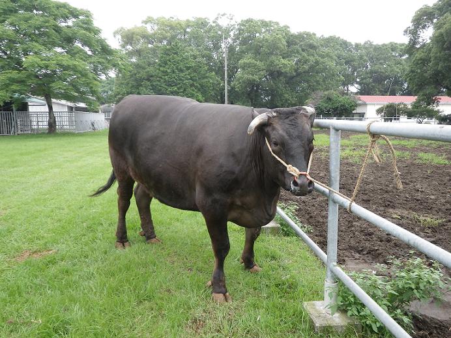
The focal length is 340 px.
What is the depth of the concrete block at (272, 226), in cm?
459.4
